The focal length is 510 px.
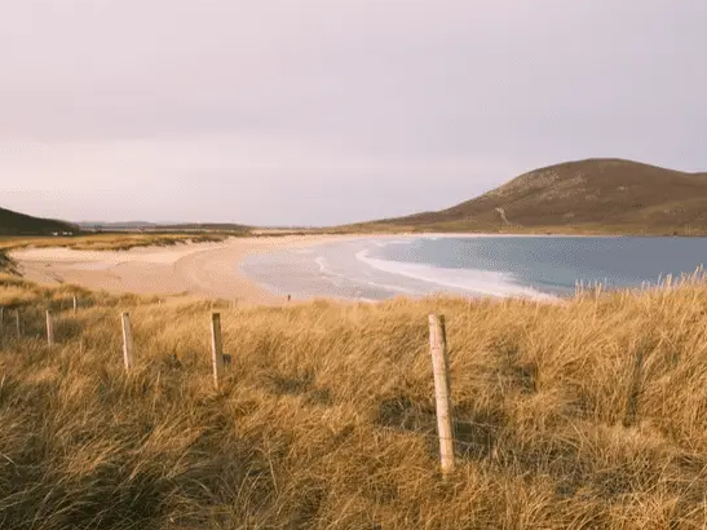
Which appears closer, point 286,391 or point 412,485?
point 412,485

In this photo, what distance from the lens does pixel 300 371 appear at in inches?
255

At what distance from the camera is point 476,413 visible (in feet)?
16.5

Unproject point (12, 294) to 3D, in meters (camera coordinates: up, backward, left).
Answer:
(-1.10, -18.86, 12.52)

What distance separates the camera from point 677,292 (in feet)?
27.1

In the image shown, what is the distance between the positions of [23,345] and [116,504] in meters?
5.52

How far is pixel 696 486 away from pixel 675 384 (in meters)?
2.22

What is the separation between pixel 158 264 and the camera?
43.3m

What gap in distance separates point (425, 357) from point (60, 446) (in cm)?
414

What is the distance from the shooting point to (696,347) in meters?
5.90

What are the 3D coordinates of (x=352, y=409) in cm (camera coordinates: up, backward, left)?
(-135, -472, 1)

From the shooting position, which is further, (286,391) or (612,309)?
(612,309)

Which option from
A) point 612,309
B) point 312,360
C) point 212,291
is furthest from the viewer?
point 212,291

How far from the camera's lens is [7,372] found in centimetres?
540

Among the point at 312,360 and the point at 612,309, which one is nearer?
the point at 312,360

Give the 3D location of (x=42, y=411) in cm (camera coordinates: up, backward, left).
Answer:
(-125, -433, 264)

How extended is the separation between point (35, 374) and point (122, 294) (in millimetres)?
18674

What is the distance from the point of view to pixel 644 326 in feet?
22.3

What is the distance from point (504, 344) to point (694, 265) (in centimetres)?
5807

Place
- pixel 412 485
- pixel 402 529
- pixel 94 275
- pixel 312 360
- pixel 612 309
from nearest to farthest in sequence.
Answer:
pixel 402 529, pixel 412 485, pixel 312 360, pixel 612 309, pixel 94 275

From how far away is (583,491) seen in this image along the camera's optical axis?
307 cm

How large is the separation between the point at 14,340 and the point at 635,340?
30.4 ft

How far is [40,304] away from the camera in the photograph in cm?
1752
